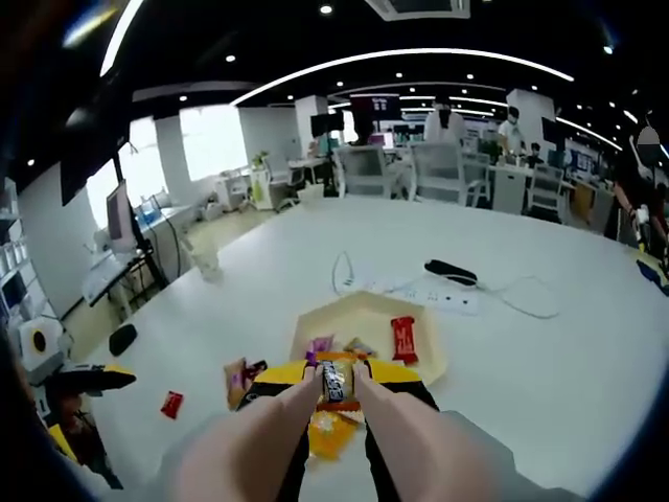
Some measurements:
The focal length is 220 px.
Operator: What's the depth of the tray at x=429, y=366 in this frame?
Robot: 9.5 inches
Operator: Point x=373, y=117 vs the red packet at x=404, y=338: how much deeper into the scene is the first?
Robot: 75.7 inches
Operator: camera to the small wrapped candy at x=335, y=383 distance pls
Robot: 4.2 inches
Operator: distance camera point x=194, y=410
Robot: 8.2 inches
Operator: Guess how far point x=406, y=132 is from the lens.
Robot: 220.9 inches
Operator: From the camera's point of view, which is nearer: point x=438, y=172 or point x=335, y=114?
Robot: Point x=438, y=172
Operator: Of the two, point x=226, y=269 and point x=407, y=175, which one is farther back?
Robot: Point x=407, y=175
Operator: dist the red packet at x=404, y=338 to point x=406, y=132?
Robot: 270.3 inches
